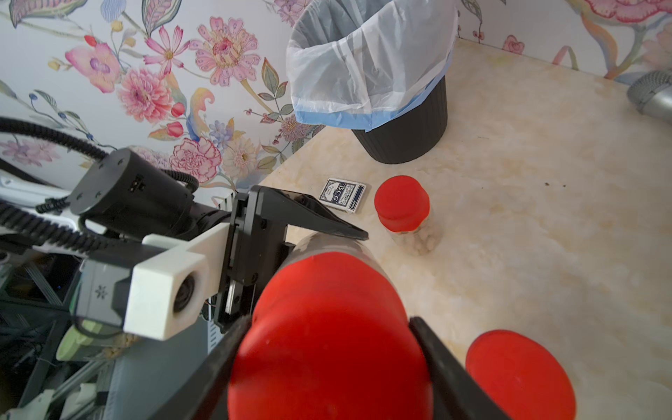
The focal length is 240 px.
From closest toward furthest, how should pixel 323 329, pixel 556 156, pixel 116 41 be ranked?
1. pixel 323 329
2. pixel 556 156
3. pixel 116 41

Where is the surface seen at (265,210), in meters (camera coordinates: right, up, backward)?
(-0.045, -0.006, -0.169)

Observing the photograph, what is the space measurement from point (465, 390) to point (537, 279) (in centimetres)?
33.9

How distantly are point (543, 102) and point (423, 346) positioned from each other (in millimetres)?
513

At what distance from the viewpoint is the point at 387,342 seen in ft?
0.225

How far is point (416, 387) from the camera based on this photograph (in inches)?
2.72

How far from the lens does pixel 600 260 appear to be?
0.281m

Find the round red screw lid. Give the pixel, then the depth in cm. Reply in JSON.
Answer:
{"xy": [327, 349], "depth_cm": 6.8}

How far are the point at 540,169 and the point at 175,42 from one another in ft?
2.451

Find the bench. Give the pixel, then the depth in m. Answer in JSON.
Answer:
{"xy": [545, 181], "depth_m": 0.348}

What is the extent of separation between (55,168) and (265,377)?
0.853 m

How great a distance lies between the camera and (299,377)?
68mm

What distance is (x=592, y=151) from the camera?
0.335 metres

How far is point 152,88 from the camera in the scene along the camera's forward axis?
0.563 meters

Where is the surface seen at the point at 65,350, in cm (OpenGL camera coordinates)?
(-65.3, -34.7, -58.5)

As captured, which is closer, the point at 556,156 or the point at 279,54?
the point at 556,156

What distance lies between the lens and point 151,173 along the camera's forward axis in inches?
7.46

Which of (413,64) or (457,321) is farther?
(457,321)

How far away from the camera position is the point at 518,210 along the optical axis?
349 mm
